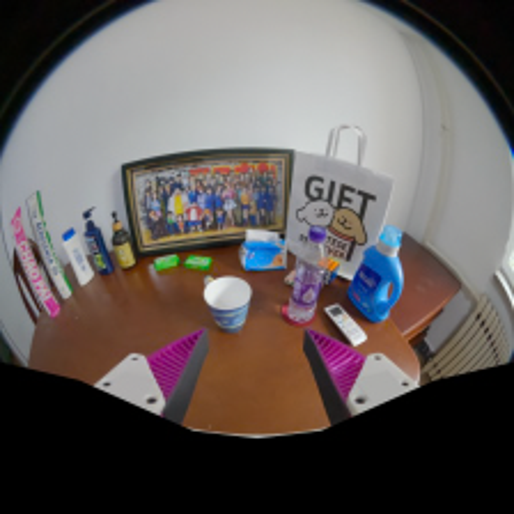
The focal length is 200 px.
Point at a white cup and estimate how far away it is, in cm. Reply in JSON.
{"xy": [228, 301], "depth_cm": 43.3}
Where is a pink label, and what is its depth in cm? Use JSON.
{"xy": [306, 276], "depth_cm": 37.0}
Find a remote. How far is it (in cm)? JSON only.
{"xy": [345, 324], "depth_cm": 43.5}
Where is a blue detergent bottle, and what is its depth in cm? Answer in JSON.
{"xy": [382, 271], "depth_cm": 40.1}
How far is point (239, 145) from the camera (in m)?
0.634
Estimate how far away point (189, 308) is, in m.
0.486
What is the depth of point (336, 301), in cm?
52.4
